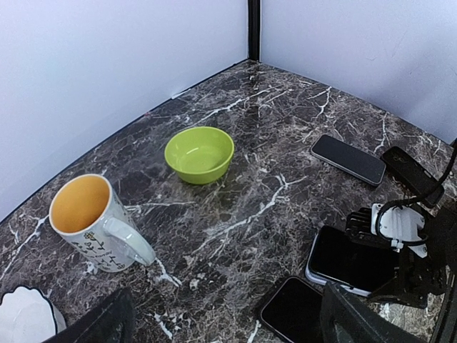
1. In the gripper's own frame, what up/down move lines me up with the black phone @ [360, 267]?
down by 14.2 centimetres
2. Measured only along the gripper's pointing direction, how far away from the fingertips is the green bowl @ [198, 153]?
approx. 35.3 centimetres
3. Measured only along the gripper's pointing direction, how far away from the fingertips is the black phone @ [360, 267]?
approx. 14.0 centimetres
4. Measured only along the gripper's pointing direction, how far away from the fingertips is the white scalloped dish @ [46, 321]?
approx. 6.9 centimetres
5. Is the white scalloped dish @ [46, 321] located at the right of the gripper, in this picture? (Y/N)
N
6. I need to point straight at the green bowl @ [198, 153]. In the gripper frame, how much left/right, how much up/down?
left by 4.8 centimetres, then down by 5.9 centimetres
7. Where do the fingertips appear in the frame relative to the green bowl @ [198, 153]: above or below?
below
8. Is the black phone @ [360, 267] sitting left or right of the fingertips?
right
